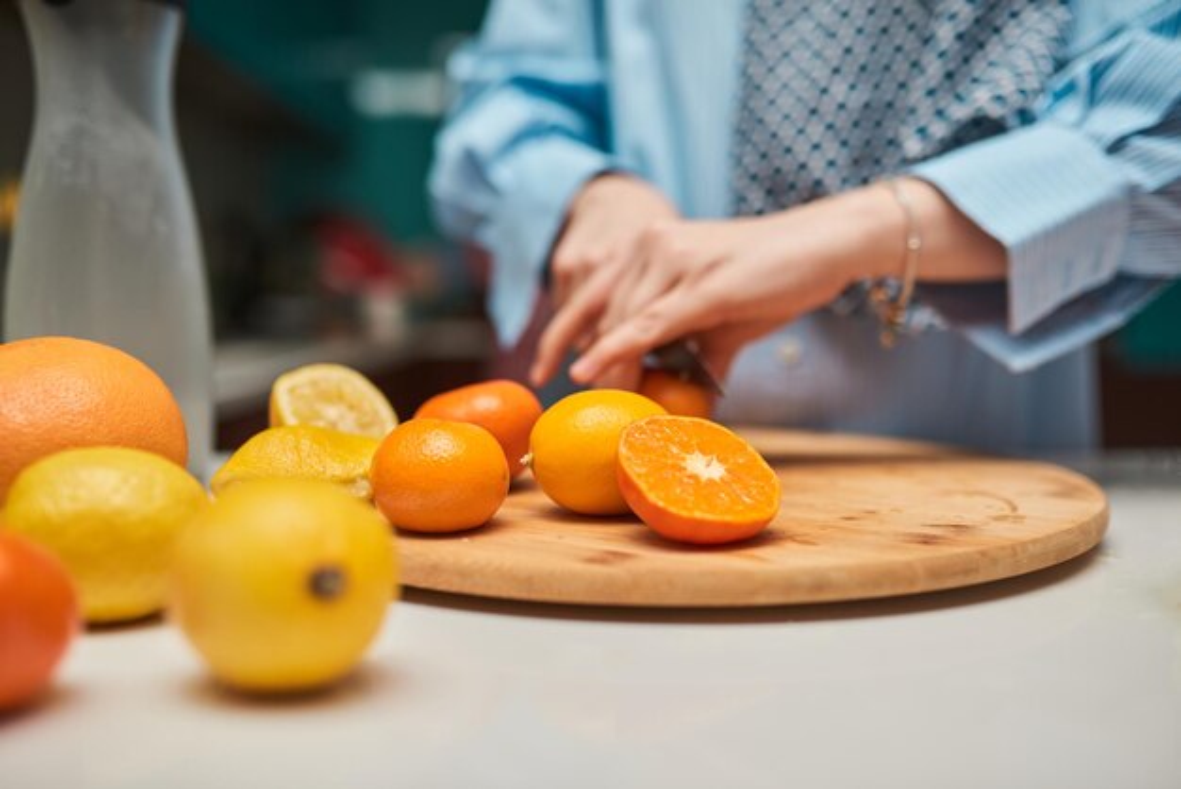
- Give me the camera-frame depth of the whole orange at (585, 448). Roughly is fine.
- The camera is 71 centimetres from the whole orange at (585, 448).
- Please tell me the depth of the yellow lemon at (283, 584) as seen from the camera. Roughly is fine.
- About 52 centimetres.
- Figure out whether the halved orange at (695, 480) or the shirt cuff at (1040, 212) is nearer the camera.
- The halved orange is the nearer one.
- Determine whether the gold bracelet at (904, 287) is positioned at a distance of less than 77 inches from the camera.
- Yep.
